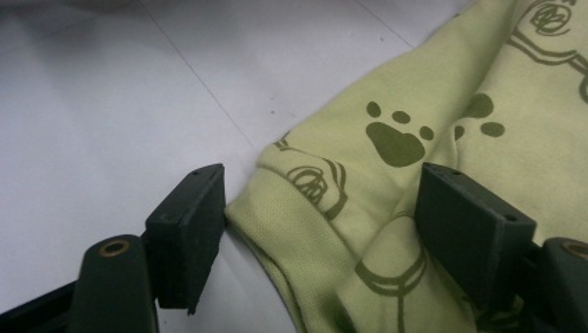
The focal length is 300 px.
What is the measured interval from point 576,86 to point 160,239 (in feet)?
0.471

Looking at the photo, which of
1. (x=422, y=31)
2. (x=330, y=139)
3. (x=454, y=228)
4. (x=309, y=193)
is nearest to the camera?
(x=454, y=228)

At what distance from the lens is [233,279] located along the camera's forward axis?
101 millimetres

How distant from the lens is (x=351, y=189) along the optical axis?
0.096 metres

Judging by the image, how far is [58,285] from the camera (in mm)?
98

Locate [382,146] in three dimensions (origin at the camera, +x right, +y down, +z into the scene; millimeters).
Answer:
(34, -8, 116)

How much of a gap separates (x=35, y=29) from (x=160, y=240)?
0.150m

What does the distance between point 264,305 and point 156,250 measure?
1.97 inches

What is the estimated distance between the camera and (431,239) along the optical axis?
7.9 centimetres

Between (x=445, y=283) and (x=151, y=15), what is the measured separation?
169 mm

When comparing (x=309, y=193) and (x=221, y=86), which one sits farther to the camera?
(x=221, y=86)

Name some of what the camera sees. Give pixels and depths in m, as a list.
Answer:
- cloth [429,89]: 0.131 m

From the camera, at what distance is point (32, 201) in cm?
10.9

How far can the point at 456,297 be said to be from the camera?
0.240ft

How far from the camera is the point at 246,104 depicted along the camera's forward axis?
0.130 m

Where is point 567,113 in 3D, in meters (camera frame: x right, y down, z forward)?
(0.095, -0.018, 0.104)

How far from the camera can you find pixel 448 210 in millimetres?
73
